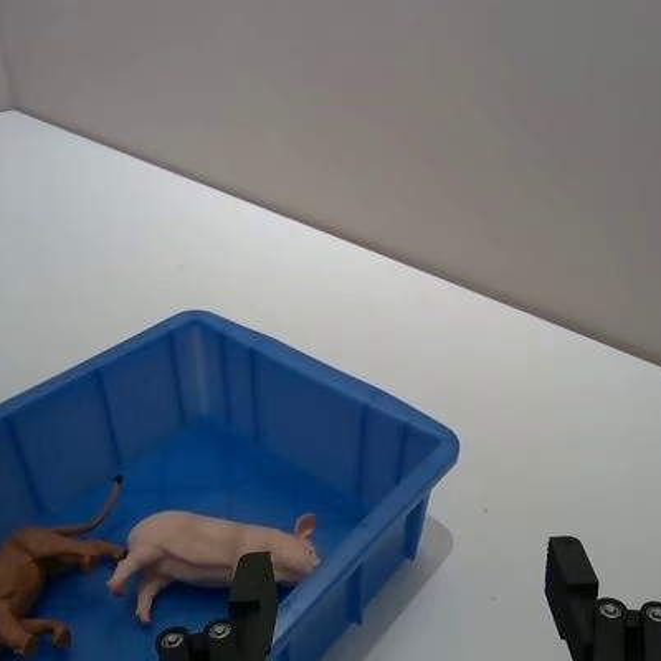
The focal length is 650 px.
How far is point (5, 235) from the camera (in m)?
0.546
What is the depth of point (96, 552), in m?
0.288
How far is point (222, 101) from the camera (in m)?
0.619
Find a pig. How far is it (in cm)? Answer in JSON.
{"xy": [194, 549], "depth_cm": 28.5}
